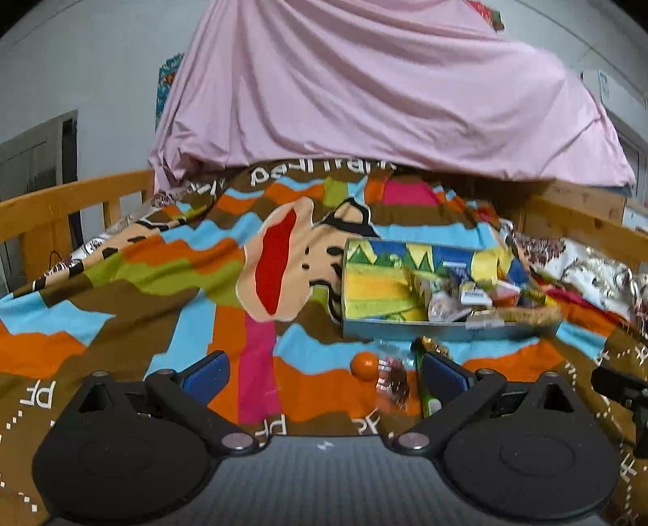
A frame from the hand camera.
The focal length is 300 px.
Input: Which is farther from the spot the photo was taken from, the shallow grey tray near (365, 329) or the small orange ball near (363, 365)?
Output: shallow grey tray
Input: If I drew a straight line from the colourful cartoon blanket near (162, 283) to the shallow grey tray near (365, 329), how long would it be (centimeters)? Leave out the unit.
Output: 26.5
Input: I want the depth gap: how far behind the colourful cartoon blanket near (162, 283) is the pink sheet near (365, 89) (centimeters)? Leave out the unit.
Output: 39.8
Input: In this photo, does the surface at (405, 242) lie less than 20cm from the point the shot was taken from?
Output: No
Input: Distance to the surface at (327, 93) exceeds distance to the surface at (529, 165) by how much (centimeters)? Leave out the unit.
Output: 10.5
